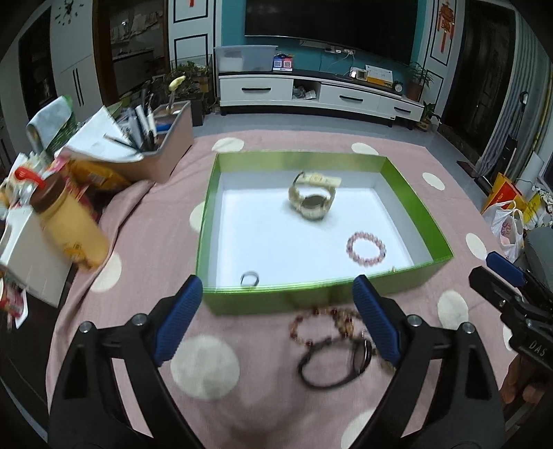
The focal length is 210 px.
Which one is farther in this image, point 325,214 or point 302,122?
point 302,122

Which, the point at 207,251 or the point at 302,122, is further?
the point at 302,122

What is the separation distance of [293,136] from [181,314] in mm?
468

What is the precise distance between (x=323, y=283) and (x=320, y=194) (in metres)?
0.173

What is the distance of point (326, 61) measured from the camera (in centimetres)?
158.3

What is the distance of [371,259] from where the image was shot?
26.2cm

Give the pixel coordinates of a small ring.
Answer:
(249, 278)

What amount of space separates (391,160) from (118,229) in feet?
1.923

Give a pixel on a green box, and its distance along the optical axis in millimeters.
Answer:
[211,193], 235 millimeters

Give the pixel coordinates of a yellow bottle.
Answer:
(74, 227)

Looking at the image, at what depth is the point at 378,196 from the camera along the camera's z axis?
0.351m

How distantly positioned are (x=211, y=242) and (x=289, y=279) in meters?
0.099

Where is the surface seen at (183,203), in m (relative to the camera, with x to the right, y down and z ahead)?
(-0.149, -0.024, 0.315)

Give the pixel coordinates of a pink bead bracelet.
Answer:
(366, 249)

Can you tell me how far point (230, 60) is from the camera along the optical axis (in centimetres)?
130.7

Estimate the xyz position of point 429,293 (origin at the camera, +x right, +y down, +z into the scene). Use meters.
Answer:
(0.215, 0.105, 0.228)

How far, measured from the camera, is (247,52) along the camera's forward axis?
4.164 feet

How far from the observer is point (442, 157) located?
1.551 m

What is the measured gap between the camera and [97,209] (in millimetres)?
289

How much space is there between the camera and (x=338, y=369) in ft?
0.564

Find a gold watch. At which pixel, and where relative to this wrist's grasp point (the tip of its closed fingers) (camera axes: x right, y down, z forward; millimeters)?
(312, 198), offset (53, -64, 176)

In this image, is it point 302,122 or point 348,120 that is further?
point 348,120

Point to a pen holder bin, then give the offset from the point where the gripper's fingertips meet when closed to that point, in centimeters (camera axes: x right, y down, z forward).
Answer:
(166, 145), offset (-19.6, -16.6, 19.5)
